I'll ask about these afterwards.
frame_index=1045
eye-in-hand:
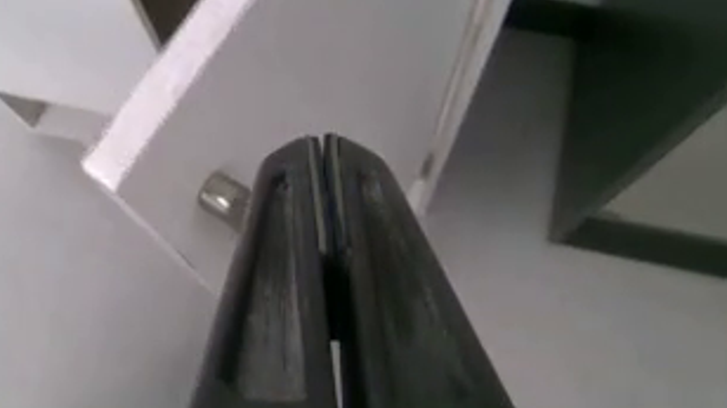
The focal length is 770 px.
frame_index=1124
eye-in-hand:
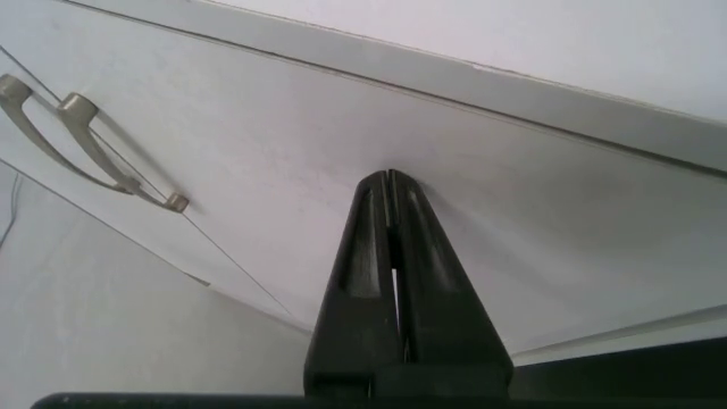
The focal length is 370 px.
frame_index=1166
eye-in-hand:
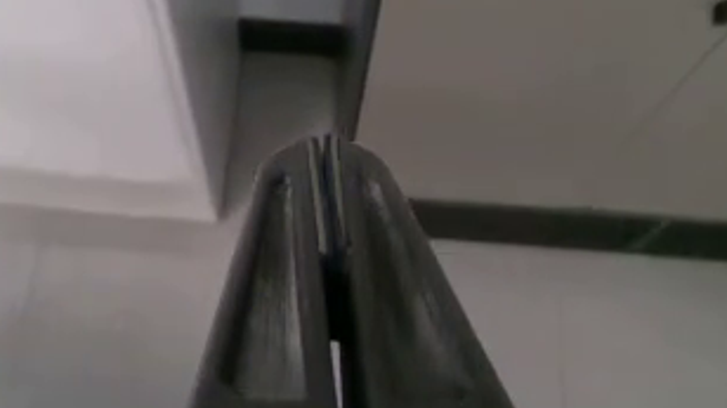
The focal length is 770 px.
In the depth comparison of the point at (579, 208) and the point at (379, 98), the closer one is the point at (379, 98).
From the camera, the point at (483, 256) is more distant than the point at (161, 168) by 24cm.
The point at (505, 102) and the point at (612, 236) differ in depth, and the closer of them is the point at (505, 102).
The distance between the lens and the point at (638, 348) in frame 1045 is 110cm.
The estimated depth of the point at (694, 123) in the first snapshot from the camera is 70cm.
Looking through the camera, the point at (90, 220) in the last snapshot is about 116cm away.
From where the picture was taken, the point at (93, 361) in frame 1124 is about 93cm away.
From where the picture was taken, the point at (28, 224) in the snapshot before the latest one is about 108cm away.
